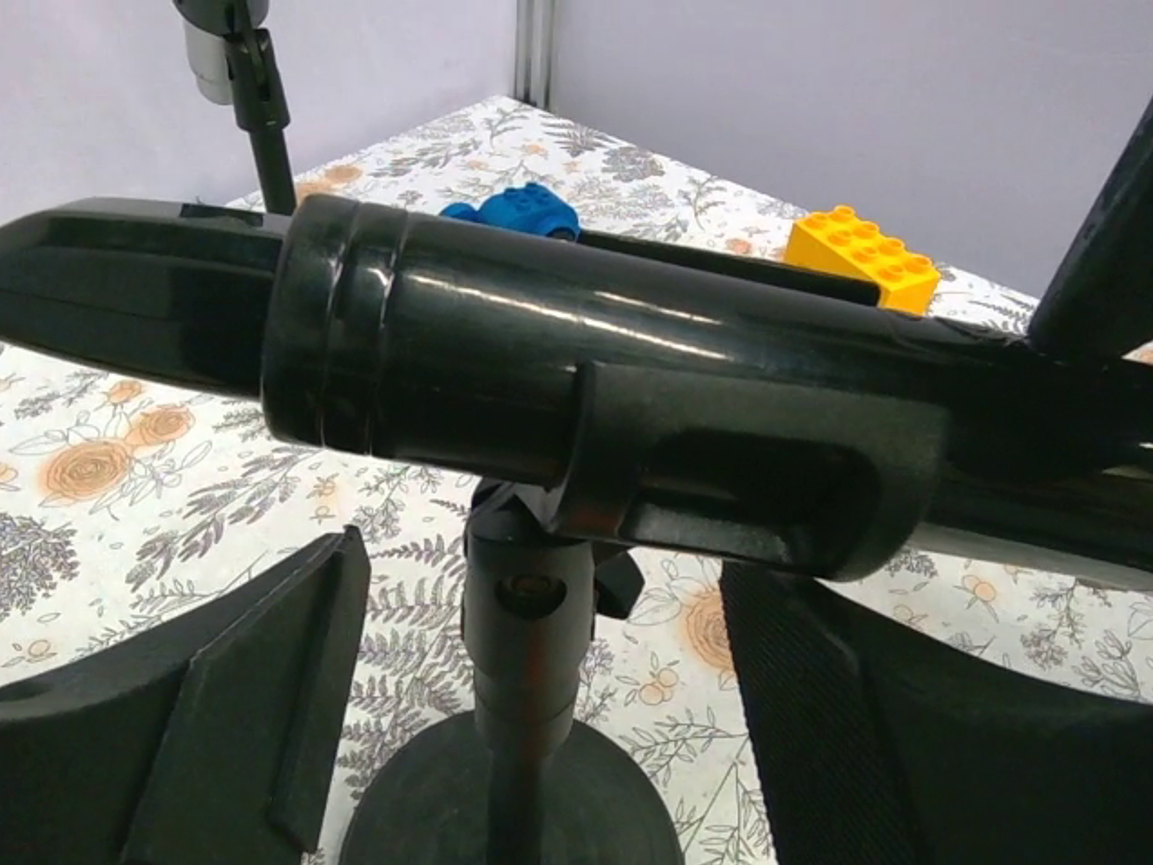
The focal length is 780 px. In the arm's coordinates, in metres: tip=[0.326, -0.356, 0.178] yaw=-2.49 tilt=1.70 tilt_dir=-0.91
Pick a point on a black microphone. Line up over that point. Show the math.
Black microphone: at (735, 417)
Going straight down, the gripper lands at: (518, 863)
Error right in the picture ≈ 0.021 m
Error up in the picture ≈ -0.030 m (measured parallel to the ground, though from here the point appears above the landing spot)
Picture right, in the arm's axes = (cos(yaw), sin(yaw)) = (cos(-2.49), sin(-2.49)) = (-0.795, -0.606)
Picture up, in the arm's axes = (-sin(yaw), cos(yaw)) = (0.606, -0.795)
Move = error right × picture right + error up × picture up = 0.021 × (-0.795, -0.606) + (-0.030) × (0.606, -0.795) = (-0.035, 0.011) m
New position = tip + move = (0.326, -0.356) + (-0.035, 0.011) = (0.291, -0.345) m
Distance to move = √((-0.035)² + 0.011²) = 0.037 m
Lined up before the move (within 0.02 m)? 0.037 ≥ 0.02, so no
